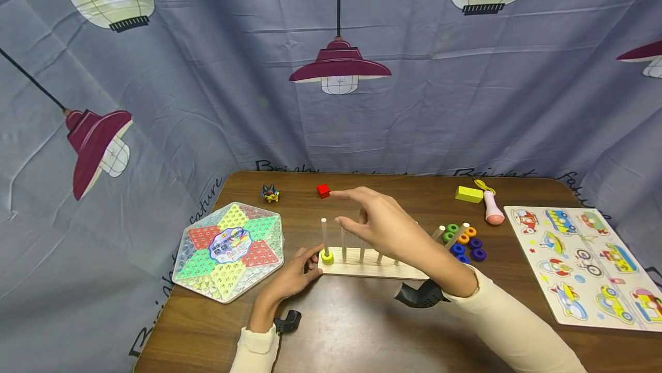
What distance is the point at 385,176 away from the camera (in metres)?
0.766

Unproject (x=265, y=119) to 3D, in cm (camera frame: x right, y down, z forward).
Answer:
(-15.2, -18.9, 61.4)

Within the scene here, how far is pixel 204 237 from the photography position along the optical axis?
63.3 centimetres

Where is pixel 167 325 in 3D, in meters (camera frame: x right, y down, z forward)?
(-0.328, 0.319, 0.504)

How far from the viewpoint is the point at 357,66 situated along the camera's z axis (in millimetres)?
483

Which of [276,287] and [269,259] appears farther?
[269,259]

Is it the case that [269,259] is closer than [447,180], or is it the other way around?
[269,259]

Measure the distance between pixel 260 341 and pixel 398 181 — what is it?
1.845ft

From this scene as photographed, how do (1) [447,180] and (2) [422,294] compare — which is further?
(1) [447,180]

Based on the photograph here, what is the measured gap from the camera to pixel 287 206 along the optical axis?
70.6cm

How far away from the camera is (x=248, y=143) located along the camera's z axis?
708mm

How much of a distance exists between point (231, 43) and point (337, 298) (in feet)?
1.995

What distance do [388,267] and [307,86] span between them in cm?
47.6

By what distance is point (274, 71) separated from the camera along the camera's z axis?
494 mm

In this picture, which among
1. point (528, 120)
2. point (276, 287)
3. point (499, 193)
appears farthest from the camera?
point (499, 193)

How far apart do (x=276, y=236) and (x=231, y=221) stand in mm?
137

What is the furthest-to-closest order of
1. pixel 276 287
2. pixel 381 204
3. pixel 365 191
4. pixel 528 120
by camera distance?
pixel 528 120 > pixel 276 287 > pixel 365 191 > pixel 381 204

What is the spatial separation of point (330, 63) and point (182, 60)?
29.7cm

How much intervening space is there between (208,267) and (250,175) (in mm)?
344

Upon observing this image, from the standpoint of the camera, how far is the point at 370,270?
55.2 centimetres

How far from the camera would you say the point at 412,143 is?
0.646 m

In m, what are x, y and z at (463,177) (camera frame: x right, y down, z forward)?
(0.415, -0.030, 0.732)

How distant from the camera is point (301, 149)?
0.698m
